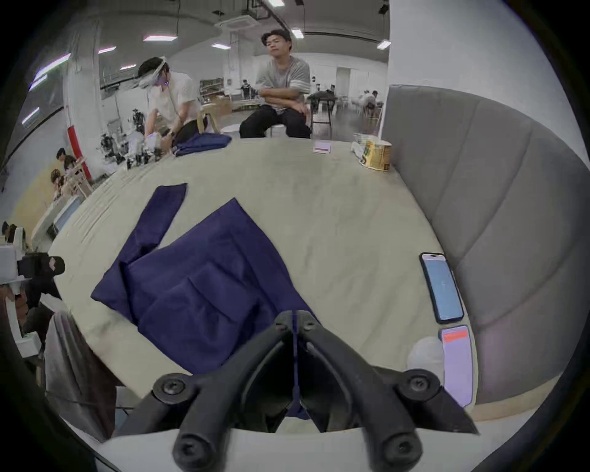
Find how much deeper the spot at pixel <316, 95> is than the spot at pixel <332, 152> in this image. approximately 57.8 inches
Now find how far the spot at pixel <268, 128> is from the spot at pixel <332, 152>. approximately 30.6 inches
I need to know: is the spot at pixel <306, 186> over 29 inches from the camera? no
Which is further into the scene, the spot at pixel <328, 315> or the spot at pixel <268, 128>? the spot at pixel <268, 128>
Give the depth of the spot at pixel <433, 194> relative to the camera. approximately 14.9 inches
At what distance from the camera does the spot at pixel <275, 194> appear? approximately 18.5 inches
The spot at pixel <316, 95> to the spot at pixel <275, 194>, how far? approximately 108.8 inches
